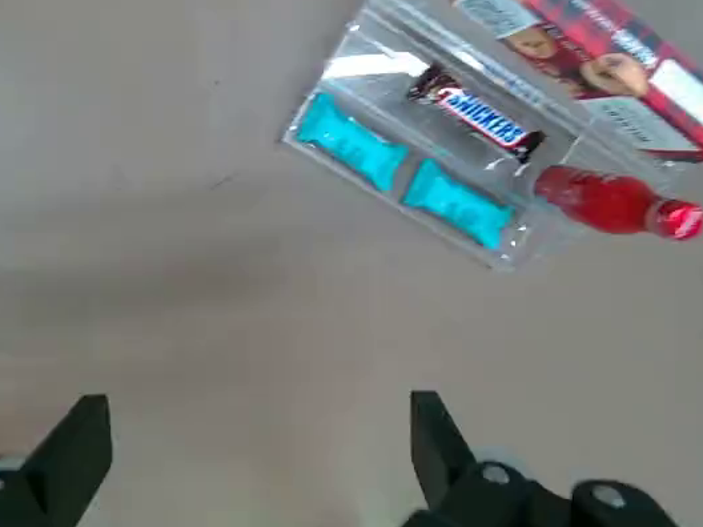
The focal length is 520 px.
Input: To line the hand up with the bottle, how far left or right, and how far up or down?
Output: 10.7 inches right, 1.2 inches up
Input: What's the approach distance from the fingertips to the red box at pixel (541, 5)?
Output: 9.2 inches
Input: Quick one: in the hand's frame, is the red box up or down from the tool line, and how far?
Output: 7.0 inches up
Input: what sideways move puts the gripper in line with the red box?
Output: 7.3 inches right
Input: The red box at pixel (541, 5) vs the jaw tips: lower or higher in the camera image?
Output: higher
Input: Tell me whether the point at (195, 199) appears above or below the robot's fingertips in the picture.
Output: above
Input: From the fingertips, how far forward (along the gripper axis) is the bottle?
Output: 10.7 inches
